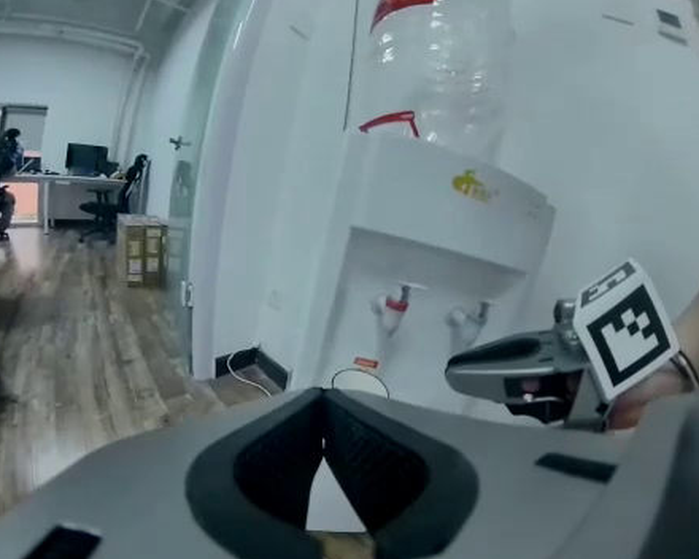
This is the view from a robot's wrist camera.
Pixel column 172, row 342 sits 975 mm from the camera.
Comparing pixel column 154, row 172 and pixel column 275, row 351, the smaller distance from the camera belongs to pixel column 275, row 351.
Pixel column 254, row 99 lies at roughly 639 mm from the camera.
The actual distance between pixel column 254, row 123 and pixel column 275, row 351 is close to 888 mm.
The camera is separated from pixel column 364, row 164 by 226 mm.
